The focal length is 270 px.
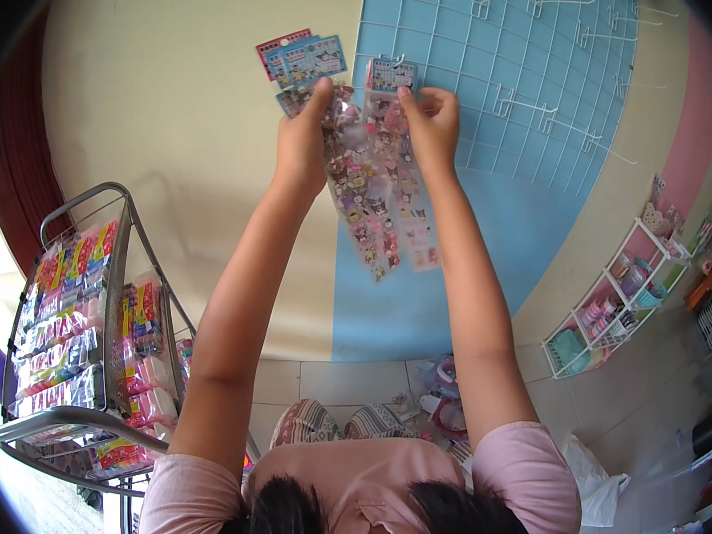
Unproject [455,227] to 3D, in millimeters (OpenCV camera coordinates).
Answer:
(115, -47, 300)

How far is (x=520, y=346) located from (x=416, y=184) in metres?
1.217

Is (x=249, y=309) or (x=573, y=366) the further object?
(x=573, y=366)

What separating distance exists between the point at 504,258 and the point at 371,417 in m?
0.568

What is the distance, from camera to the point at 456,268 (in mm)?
308

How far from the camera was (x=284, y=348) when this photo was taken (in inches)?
35.57

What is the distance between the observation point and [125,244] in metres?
0.329

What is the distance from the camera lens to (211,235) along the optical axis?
541 mm

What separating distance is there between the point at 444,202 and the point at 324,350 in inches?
28.26

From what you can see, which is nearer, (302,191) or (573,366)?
(302,191)

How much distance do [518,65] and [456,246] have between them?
0.385 meters

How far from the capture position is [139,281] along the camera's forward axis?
0.448m

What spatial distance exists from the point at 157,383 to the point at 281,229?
0.333 m

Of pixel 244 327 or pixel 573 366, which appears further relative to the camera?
pixel 573 366

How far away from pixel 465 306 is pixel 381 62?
1.049 ft

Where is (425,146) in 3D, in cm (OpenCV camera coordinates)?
(7.9, -13.9, 28.5)

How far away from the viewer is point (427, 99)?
1.029 ft

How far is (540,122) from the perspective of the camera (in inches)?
15.60

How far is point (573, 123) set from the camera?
1.268 feet

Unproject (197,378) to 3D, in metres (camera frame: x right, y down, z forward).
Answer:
(-0.173, 0.119, 0.243)

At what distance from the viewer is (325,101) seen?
0.778 feet
